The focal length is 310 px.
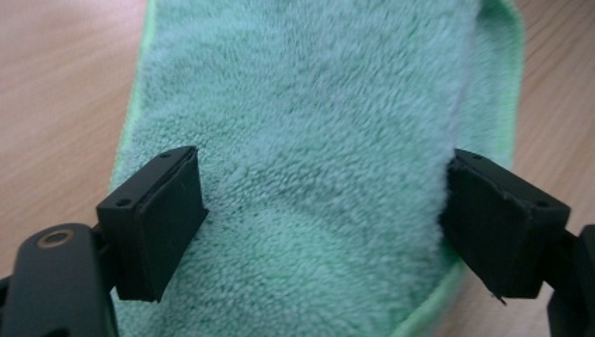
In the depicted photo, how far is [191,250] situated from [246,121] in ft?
0.144

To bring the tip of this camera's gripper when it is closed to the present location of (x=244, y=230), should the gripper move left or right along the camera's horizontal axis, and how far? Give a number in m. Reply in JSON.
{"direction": "left", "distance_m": 0.025}

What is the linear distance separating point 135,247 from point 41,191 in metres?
0.075

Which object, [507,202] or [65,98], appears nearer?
[507,202]

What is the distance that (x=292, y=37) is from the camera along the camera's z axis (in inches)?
4.69

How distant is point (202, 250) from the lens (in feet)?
0.278

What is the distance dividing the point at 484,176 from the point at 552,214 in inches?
0.65

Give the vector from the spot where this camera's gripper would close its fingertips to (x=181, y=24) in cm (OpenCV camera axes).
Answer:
(-5.8, -6.2, 1.5)

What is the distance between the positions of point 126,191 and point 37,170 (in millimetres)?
75

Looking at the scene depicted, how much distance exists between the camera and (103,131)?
0.120 meters

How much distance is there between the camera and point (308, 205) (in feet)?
0.296

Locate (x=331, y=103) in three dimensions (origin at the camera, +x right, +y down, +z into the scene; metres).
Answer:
(0.011, -0.022, 0.102)

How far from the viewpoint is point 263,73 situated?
0.111 m

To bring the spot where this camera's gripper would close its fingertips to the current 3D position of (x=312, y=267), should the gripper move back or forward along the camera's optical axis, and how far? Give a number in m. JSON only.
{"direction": "back", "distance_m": 0.028}

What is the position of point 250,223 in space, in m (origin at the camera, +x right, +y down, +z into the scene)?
(-0.014, 0.016, 0.089)

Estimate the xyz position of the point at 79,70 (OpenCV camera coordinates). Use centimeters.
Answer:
(-9.6, -4.3, 13.3)

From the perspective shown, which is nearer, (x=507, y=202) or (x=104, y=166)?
(x=507, y=202)

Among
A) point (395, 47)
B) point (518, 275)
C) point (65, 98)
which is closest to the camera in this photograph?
point (518, 275)

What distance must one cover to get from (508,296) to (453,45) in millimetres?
80

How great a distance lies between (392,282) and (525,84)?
0.354ft

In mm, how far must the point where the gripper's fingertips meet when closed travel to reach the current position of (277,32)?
60

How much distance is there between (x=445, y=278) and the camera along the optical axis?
83mm

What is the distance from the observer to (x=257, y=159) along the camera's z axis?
0.311 feet

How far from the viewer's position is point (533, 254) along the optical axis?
6.3 cm

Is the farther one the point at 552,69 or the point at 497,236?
the point at 552,69

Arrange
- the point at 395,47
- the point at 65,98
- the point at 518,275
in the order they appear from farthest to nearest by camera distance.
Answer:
1. the point at 65,98
2. the point at 395,47
3. the point at 518,275

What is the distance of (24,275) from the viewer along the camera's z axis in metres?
0.053
